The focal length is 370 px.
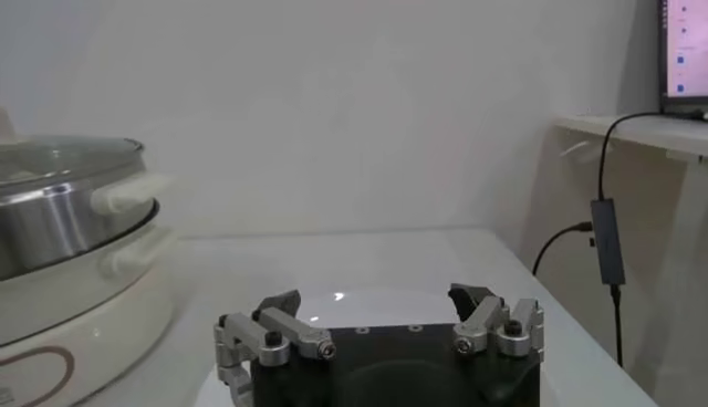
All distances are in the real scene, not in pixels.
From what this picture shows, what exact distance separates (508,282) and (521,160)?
0.959ft

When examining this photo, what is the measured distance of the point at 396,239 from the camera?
0.714m

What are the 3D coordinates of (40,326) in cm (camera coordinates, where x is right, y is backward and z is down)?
(-27.6, -31.4, 10.2)

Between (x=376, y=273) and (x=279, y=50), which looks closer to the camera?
(x=376, y=273)

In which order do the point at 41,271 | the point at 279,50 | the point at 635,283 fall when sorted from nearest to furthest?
1. the point at 41,271
2. the point at 279,50
3. the point at 635,283

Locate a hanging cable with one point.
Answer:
(606, 239)

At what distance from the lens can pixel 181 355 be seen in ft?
1.339

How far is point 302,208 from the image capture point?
73.9 centimetres

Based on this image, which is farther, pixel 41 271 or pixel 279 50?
pixel 279 50

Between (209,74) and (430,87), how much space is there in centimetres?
40.3

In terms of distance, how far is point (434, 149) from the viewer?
71.2cm

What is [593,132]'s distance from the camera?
0.611 metres

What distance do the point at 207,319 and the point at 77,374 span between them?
152mm

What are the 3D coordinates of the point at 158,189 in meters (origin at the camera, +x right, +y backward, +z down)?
(-0.205, -0.374, -0.021)

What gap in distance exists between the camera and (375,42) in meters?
0.644

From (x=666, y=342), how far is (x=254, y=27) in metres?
0.911

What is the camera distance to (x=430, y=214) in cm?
75.3

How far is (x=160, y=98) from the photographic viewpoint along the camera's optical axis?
0.661 m

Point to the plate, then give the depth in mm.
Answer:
[365,299], 488 mm
